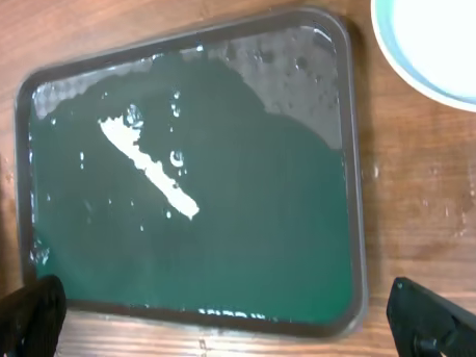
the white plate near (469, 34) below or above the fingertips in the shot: above
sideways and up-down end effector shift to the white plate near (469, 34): right: 0.188 metres; up: 0.058 metres
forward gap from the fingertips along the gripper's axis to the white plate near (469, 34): 0.210 metres
